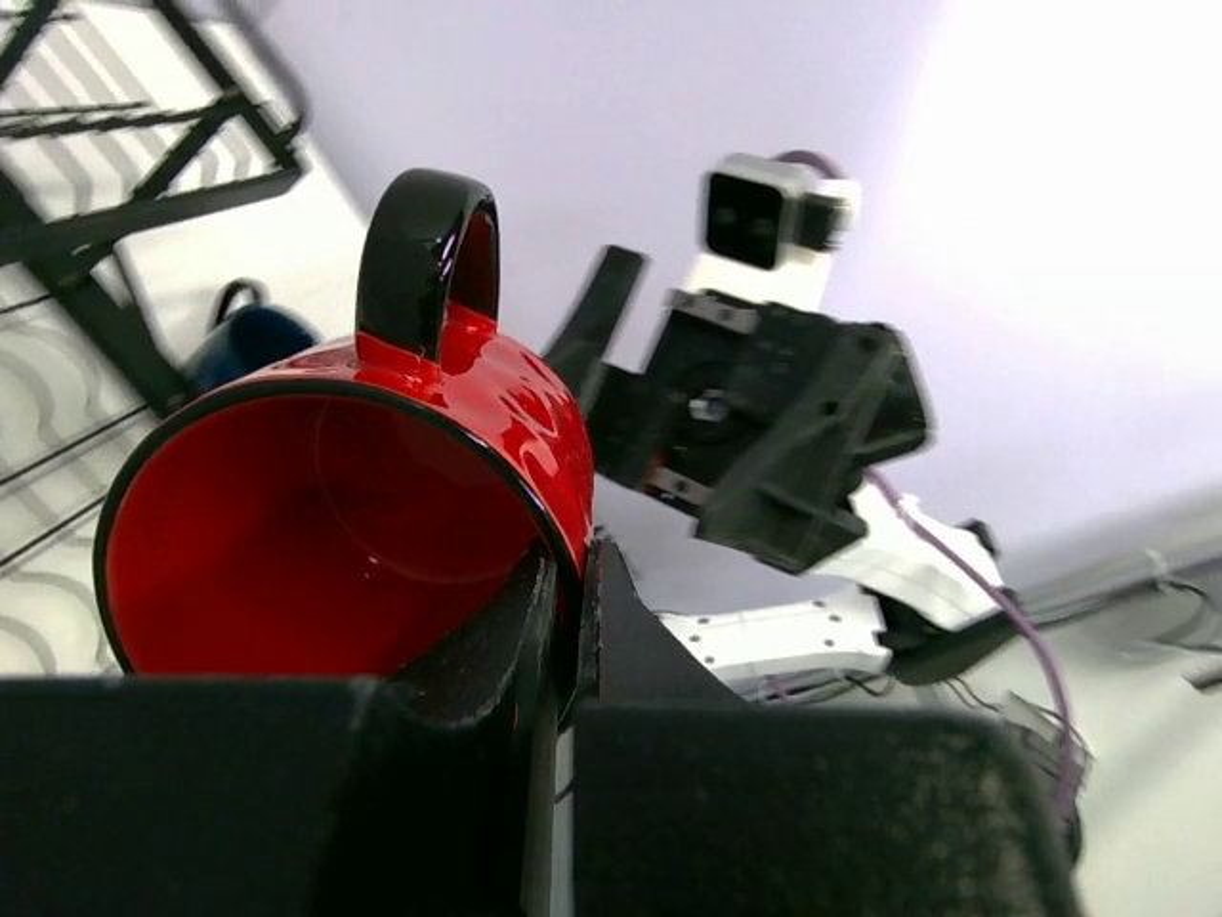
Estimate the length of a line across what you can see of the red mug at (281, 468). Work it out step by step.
True size ~ 9.1 cm
Edge pixels: (96, 542), (545, 365)
Size in the image = sqrt((545 - 96)**2 + (542 - 365)**2) = 483 px
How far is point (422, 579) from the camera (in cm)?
18.0
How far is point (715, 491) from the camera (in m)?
0.25
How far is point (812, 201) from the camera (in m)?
0.33
